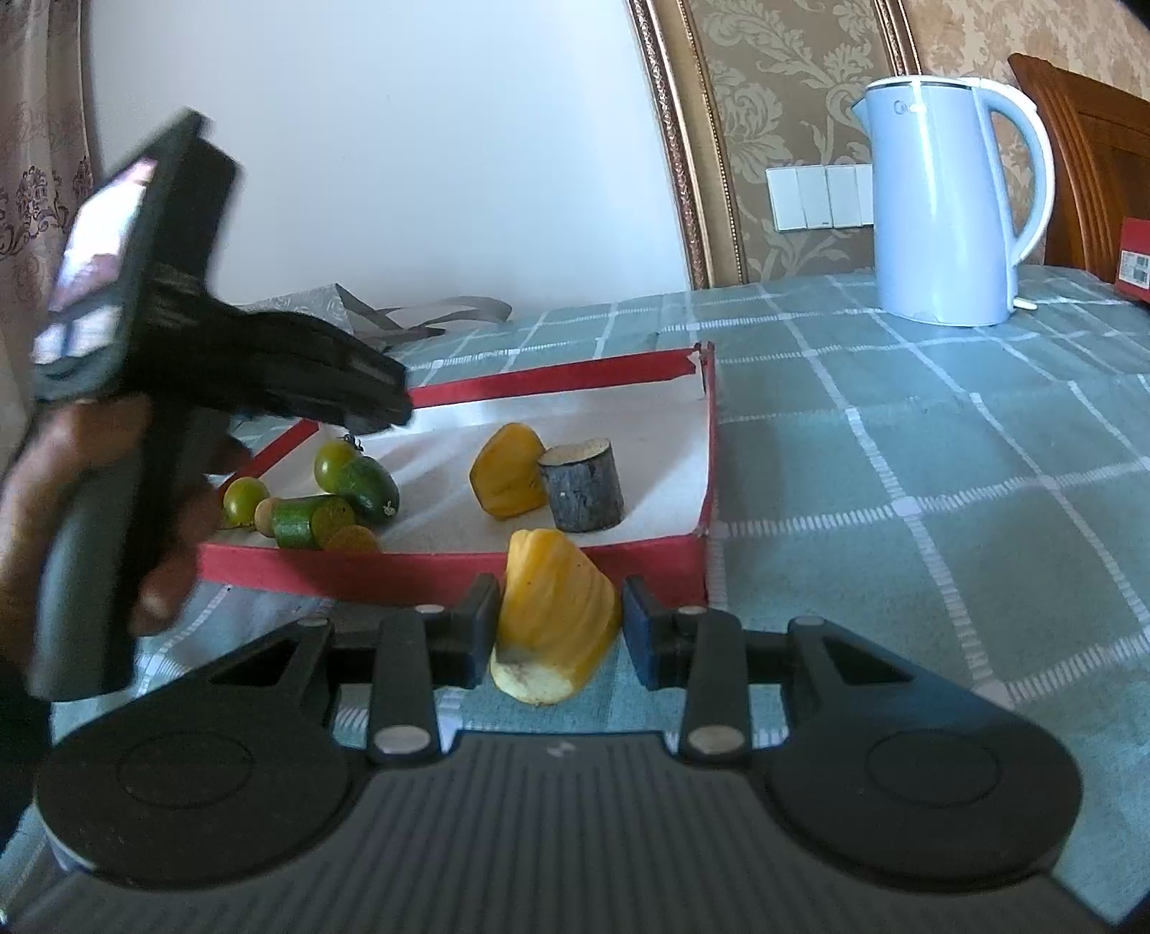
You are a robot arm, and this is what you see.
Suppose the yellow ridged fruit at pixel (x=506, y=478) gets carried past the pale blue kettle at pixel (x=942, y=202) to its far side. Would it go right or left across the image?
right

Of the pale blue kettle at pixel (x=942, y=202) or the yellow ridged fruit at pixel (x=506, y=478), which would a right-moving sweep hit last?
the pale blue kettle

